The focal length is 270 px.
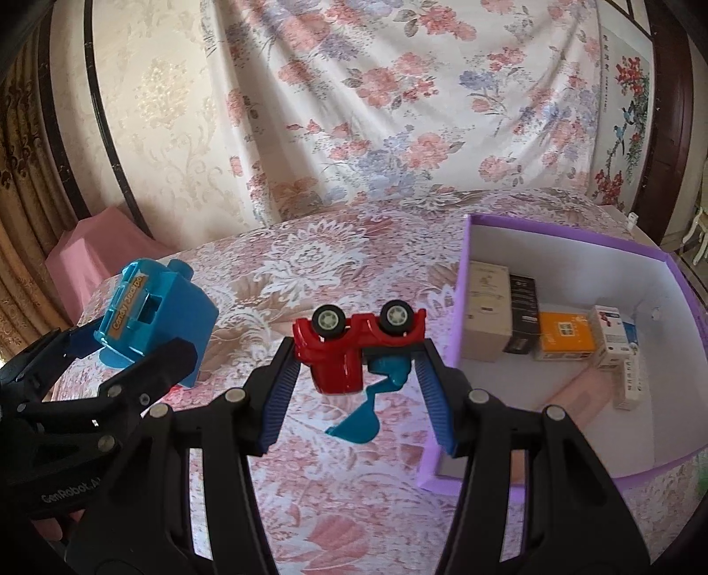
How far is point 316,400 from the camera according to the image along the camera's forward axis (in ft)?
0.837

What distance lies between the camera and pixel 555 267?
251 mm

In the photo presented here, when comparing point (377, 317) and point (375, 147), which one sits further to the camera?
point (375, 147)

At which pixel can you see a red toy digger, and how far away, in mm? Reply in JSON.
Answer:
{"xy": [354, 340], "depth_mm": 99}

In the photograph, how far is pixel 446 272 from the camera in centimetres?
36.4

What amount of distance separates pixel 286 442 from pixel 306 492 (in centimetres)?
5.7

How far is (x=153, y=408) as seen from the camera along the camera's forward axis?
60 mm

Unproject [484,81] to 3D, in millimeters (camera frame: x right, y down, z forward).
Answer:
(335, -514, 527)

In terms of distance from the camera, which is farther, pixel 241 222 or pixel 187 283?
pixel 241 222

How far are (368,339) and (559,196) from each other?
655 millimetres

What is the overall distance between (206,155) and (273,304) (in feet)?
1.975

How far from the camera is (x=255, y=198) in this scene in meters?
0.606

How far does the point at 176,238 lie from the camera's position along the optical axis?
0.827m

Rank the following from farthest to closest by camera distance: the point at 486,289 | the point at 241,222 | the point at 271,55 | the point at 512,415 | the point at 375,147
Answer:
1. the point at 241,222
2. the point at 375,147
3. the point at 271,55
4. the point at 486,289
5. the point at 512,415

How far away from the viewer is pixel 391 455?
0.662 ft

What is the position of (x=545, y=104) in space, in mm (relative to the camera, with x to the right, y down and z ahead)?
(576, -523, 561)

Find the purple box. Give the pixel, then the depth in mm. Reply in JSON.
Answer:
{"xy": [531, 383], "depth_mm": 219}

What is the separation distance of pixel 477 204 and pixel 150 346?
0.545 meters

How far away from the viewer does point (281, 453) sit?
0.216 meters
